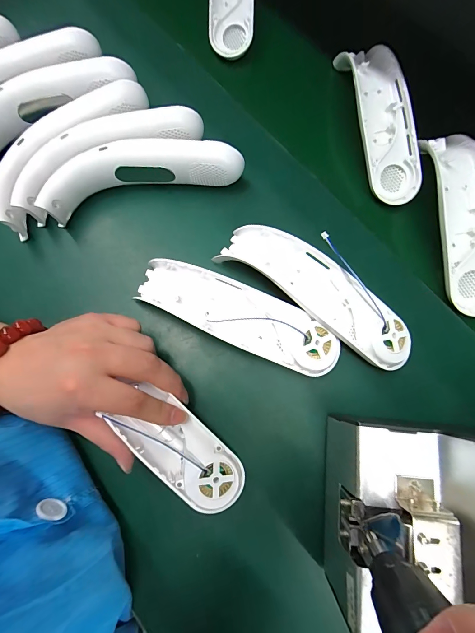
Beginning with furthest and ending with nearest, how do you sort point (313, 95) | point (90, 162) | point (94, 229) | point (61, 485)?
point (313, 95), point (94, 229), point (90, 162), point (61, 485)

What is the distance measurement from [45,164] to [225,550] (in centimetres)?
39.1

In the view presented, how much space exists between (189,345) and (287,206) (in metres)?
0.187

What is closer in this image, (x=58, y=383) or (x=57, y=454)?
(x=58, y=383)

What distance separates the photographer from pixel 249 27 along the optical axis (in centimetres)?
38.8

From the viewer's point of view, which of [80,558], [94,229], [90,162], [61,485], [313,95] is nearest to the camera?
[80,558]

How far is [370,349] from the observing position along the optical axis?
27.5cm

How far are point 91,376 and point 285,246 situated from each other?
0.192 m

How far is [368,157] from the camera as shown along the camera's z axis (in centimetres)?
33.5

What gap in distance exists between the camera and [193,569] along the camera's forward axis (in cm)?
26.6

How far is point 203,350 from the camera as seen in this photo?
1.010ft

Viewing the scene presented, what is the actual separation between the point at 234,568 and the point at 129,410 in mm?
168

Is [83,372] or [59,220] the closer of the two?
[83,372]

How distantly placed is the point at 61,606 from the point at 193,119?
0.385 meters

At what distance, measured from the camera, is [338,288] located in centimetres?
29.1

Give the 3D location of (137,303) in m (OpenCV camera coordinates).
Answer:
(-0.101, -0.013, 0.323)

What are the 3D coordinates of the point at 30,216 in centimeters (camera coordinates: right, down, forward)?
(-21.2, -10.2, 32.6)

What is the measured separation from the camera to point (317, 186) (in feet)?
1.169

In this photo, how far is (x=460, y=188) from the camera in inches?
12.47

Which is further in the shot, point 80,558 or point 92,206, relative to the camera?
point 92,206

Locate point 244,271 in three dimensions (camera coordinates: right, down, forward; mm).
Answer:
(7, -42, 298)

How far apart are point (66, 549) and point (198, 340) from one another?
181mm

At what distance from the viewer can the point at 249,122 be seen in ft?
1.254
